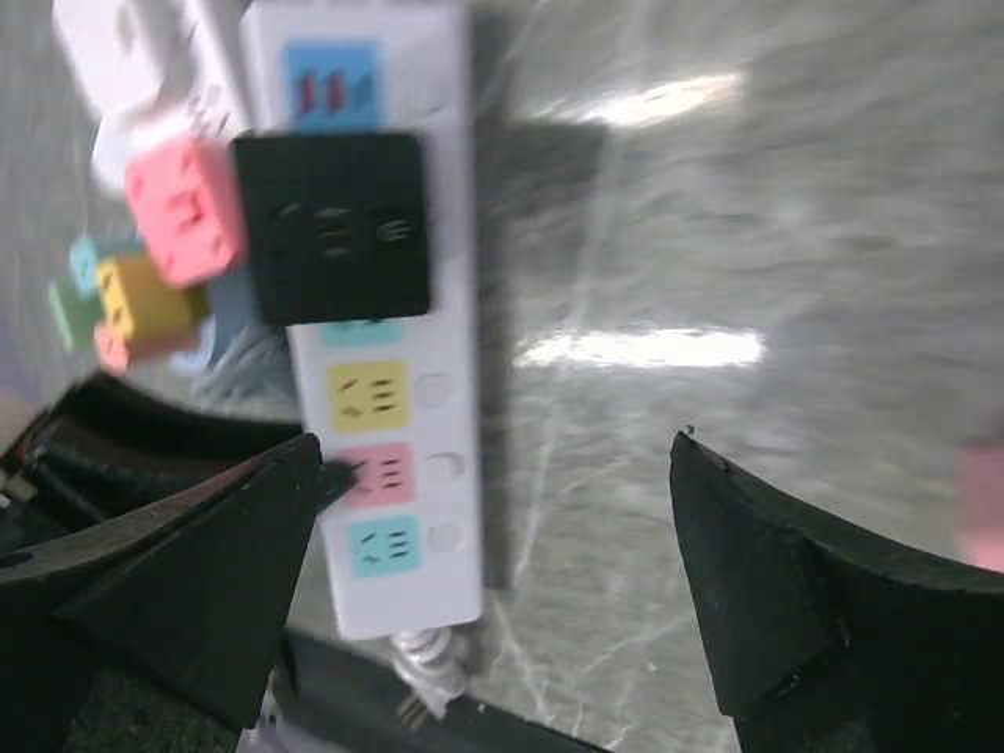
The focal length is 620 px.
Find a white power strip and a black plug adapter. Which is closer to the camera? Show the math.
White power strip: at (402, 540), depth ≈ 30.6 cm
Black plug adapter: at (336, 223), depth ≈ 19.1 cm
Compare the depths: 19.1 < 30.6
Answer: black plug adapter
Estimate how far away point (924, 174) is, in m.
0.187
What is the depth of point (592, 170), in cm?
24.2
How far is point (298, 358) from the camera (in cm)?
25.5
